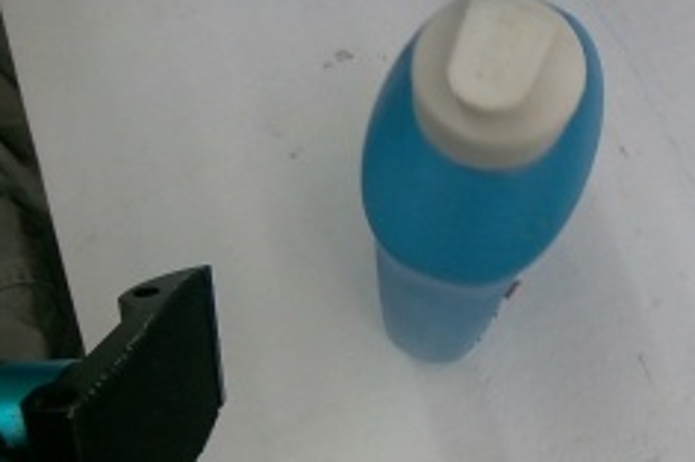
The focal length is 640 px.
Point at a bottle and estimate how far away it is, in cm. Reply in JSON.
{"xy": [490, 107], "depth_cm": 10.9}
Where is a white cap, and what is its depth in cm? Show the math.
Position in the image: (499, 51)
Opposite edges: (413, 79), (584, 79)
Span in pixels = 584 - 413 = 171 px
Real span ≈ 3.0 cm
Depth = focal length × real span / span in pixels = 640 × 3.0 / 171 = 11.2 cm
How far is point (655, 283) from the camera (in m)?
0.300
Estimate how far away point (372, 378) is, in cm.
29.1
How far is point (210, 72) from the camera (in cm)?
33.2
